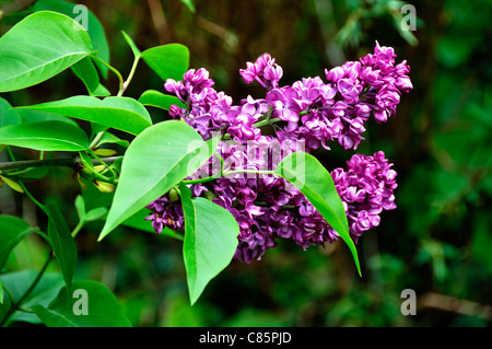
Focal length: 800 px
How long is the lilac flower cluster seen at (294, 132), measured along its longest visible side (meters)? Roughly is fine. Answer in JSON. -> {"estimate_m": 0.18}
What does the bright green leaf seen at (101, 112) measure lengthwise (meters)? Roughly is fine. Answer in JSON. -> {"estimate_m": 0.08}
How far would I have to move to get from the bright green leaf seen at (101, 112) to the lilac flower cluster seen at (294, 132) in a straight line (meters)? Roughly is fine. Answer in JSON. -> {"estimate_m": 0.12}
